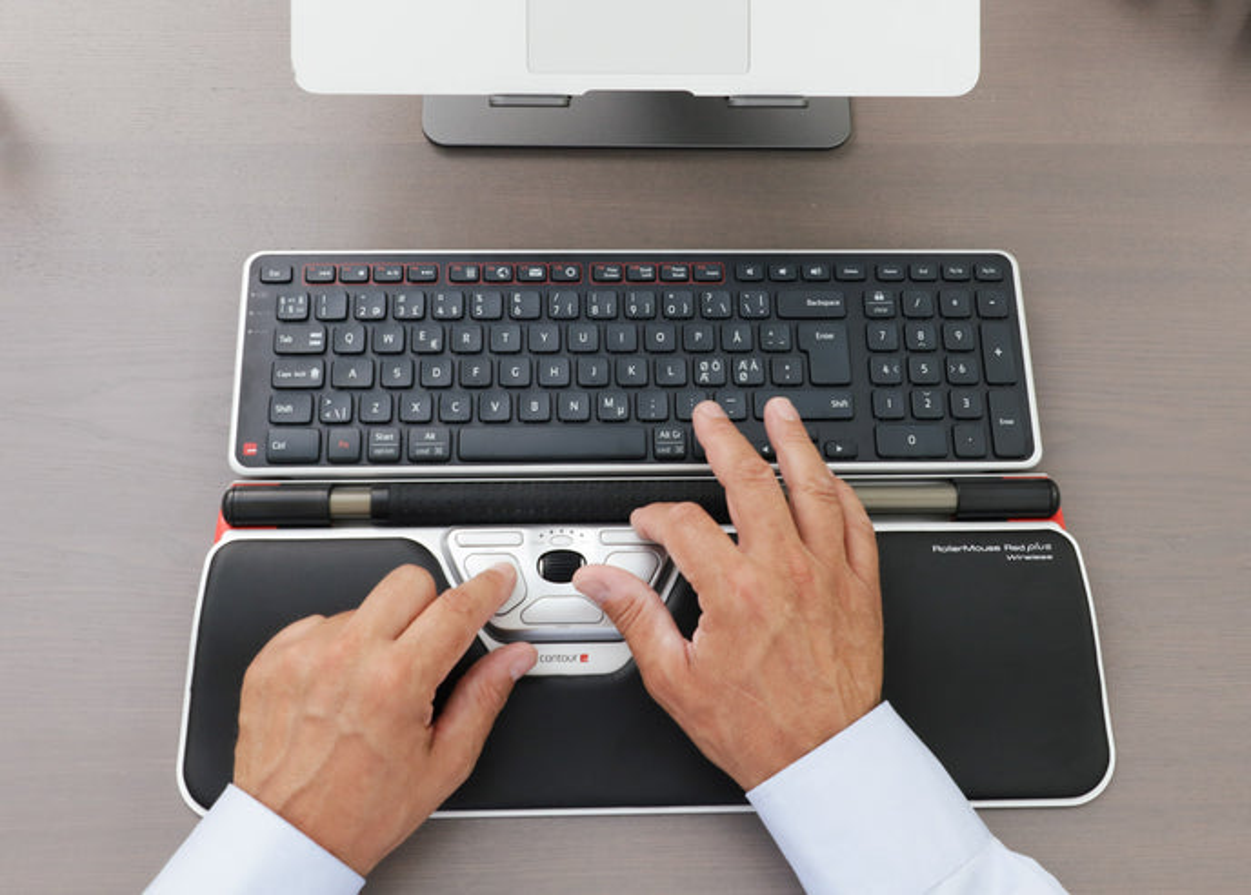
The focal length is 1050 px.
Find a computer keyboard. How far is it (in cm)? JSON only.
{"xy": [630, 361], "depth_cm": 52.5}
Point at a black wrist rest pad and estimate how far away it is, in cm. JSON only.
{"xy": [624, 752], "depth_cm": 48.1}
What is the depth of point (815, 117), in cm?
57.9
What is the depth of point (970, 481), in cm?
51.4
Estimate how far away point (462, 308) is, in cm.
52.7
